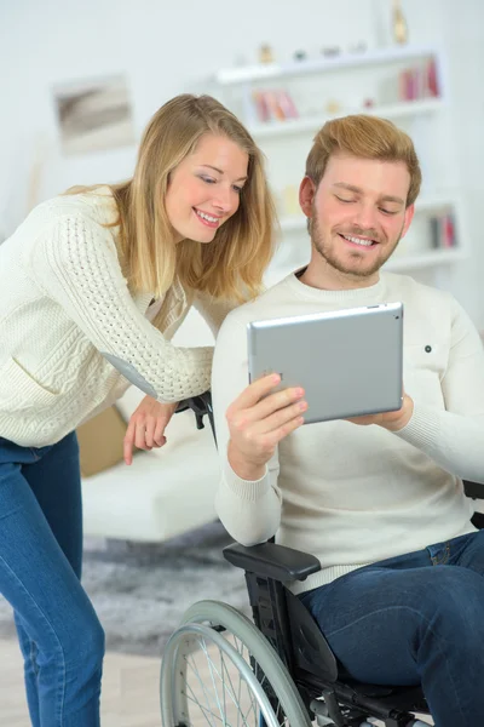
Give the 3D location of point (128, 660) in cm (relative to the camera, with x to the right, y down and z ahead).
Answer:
(-31, 82, 292)

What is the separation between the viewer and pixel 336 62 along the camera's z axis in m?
5.69

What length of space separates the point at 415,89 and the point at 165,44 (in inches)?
54.9

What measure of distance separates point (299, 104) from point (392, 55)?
57 cm

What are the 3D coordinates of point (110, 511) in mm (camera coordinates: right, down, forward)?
(-409, 462, 3305)

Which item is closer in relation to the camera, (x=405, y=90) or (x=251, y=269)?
(x=251, y=269)

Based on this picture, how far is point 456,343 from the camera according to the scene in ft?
6.09

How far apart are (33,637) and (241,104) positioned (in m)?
4.54

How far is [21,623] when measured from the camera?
6.41ft

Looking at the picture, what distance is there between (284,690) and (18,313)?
2.48ft

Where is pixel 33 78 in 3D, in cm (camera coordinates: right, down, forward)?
(-112, -153, 571)

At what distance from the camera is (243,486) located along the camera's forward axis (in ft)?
5.04

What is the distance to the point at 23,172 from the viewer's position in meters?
5.71

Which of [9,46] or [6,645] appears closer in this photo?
[6,645]

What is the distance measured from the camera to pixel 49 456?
1992mm

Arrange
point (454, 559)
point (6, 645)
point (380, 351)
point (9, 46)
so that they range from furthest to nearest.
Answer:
point (9, 46), point (6, 645), point (454, 559), point (380, 351)

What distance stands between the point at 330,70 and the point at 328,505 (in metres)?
4.55

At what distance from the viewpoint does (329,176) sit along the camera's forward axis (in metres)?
1.83

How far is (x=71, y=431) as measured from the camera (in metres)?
2.06

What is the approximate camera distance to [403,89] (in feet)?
19.3

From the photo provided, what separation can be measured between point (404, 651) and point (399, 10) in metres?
5.01

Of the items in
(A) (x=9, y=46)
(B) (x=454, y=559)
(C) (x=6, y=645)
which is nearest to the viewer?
(B) (x=454, y=559)
